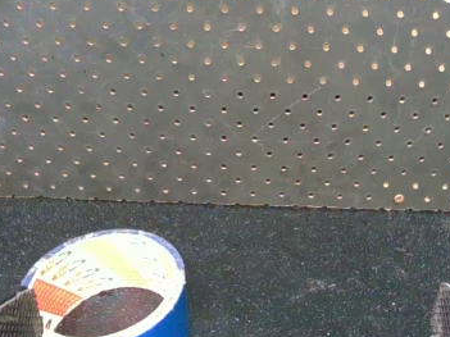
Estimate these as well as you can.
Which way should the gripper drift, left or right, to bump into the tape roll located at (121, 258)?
Left.
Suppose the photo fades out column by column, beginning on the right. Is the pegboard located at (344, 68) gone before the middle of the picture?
Yes.
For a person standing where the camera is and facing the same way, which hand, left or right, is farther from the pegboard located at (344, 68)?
Left.
